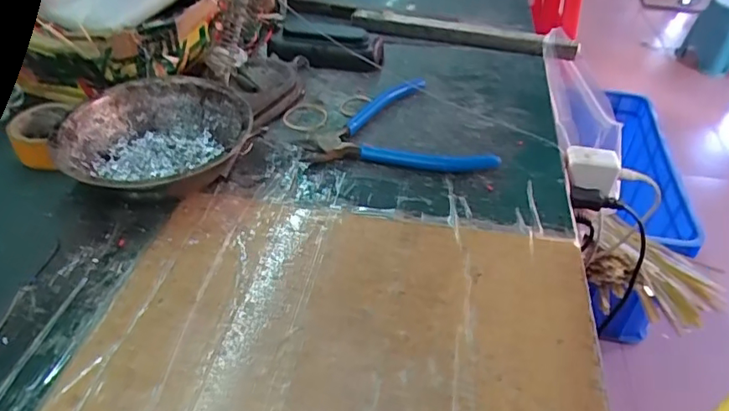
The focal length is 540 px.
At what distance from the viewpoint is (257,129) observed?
42.8cm

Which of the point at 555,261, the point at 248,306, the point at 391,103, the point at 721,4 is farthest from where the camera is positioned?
the point at 721,4

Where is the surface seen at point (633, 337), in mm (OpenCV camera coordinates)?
(618, 304, 1236)

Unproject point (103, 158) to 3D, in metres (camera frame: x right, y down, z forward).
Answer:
(-0.187, -0.034, 0.384)

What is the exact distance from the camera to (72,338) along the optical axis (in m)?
0.28

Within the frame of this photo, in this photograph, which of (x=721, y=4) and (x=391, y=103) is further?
(x=721, y=4)

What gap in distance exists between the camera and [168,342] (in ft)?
0.90

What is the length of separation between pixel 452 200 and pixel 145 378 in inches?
8.60

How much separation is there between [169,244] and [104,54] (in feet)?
0.61

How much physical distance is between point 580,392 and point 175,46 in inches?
15.37

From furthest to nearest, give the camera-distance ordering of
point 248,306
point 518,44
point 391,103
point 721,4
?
point 721,4 > point 518,44 > point 391,103 > point 248,306

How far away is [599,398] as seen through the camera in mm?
256

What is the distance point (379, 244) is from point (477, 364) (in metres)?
0.10

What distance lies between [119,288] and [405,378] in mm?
168

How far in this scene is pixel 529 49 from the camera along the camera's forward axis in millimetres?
553

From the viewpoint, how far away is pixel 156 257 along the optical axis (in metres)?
0.32

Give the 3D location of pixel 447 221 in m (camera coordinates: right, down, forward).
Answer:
(0.054, 0.010, 0.354)

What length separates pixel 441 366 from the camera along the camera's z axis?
269mm

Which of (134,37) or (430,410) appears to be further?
(134,37)

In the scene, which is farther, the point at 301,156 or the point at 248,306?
the point at 301,156

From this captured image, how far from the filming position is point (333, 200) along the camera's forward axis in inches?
14.63

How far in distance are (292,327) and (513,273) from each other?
0.436ft

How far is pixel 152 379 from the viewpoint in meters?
0.26
